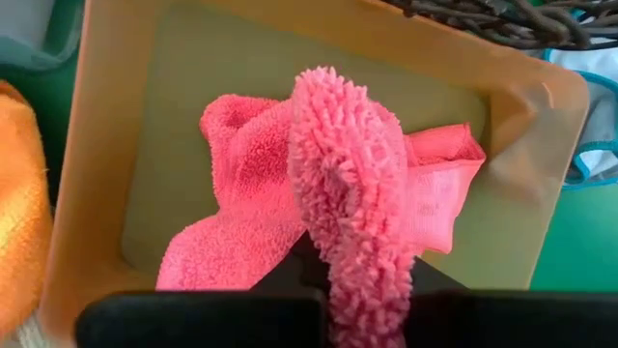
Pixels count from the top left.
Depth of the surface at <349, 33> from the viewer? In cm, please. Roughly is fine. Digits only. 19
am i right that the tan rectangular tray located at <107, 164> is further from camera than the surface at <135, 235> No.
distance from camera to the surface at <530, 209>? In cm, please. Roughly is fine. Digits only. 20
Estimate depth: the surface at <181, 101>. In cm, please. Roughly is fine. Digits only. 19
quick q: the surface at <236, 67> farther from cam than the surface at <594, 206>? No.
